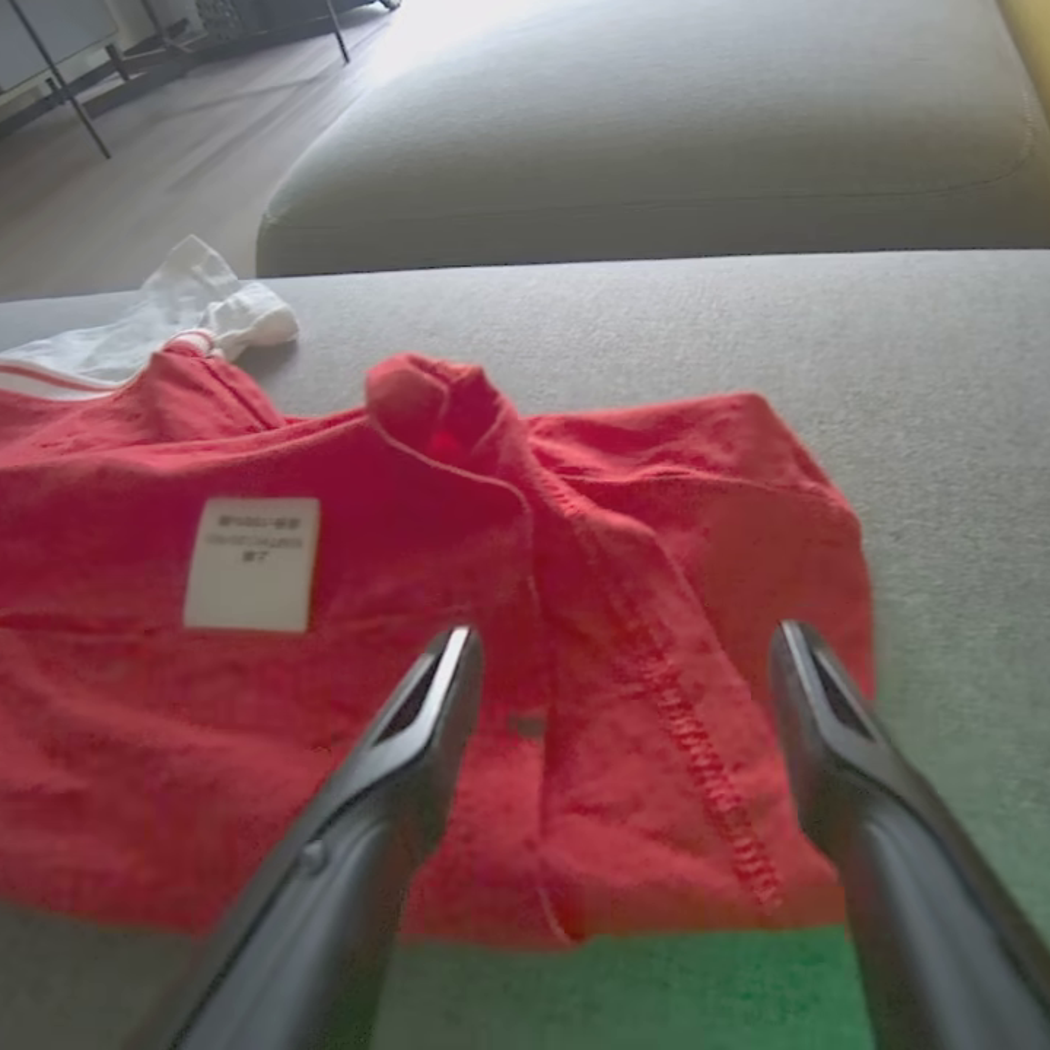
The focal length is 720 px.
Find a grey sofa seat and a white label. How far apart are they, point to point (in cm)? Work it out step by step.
Grey sofa seat: at (633, 129), depth ≈ 45.3 cm
White label: at (257, 534), depth ≈ 16.4 cm
Gap in the image plane ≈ 29.2 cm
Depth gap = 45.3 - 16.4 = 28.9 cm
Straight-line distance = sqrt(gap in the image plane^2 + depth gap^2) = sqrt(29.2^2 + 28.9^2) = 41.1 cm
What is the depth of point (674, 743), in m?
0.14
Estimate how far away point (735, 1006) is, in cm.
12.2
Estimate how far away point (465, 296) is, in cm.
30.3
